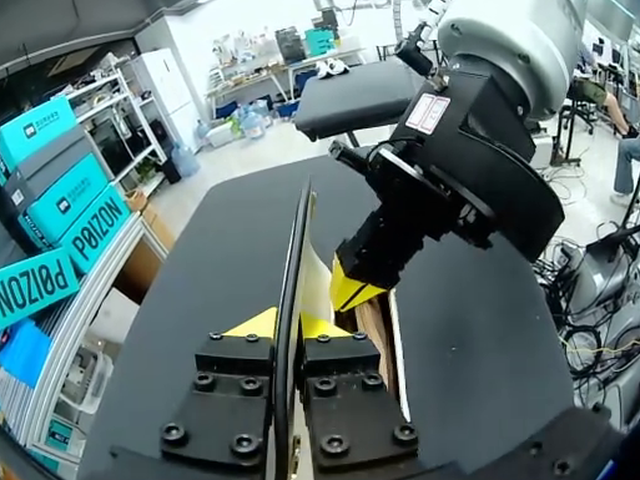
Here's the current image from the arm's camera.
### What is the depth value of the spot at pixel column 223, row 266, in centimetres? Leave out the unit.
48.3

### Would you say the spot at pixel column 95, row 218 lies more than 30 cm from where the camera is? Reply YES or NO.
YES

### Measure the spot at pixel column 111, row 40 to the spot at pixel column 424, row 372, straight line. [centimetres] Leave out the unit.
542.4

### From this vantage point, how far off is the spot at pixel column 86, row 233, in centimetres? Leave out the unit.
63.7

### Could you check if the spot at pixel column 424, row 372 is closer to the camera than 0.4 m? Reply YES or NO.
YES

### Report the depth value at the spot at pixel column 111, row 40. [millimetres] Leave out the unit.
2396

